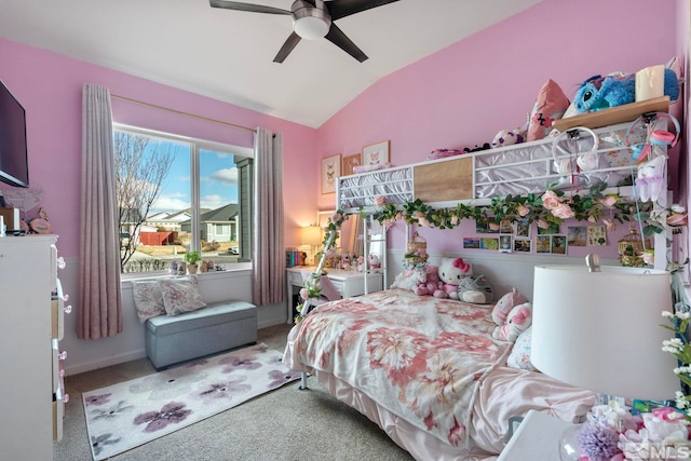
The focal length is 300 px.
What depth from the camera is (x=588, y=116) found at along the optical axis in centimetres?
143

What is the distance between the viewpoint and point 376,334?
75.5 inches

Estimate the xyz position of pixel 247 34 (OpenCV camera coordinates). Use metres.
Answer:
(-0.93, -1.87, 2.85)

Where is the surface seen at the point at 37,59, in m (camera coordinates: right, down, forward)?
(-2.68, -1.48, 2.61)

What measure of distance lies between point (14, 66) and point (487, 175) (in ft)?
12.8

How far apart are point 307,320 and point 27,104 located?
3018 mm

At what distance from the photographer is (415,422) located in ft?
5.11

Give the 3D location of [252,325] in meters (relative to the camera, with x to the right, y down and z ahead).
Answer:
(-1.05, 1.06, 3.36)

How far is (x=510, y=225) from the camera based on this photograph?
2799 millimetres

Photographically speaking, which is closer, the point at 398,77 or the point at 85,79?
the point at 85,79

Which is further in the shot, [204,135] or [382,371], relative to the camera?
[204,135]

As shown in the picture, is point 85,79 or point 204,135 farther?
point 204,135

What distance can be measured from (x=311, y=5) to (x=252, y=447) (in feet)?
9.48

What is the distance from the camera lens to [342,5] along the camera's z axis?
2.06 meters

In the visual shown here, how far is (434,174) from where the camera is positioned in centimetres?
231

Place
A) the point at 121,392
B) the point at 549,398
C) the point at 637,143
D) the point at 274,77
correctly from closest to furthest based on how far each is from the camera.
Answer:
the point at 549,398 < the point at 637,143 < the point at 121,392 < the point at 274,77

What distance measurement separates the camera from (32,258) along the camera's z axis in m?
1.44

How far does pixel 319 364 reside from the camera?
2107 millimetres

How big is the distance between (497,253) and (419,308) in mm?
1056

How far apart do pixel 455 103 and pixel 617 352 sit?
9.97 feet

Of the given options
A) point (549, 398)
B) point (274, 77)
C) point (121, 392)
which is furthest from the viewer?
point (274, 77)

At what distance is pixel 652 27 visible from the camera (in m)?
2.10

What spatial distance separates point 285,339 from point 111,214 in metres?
2.22
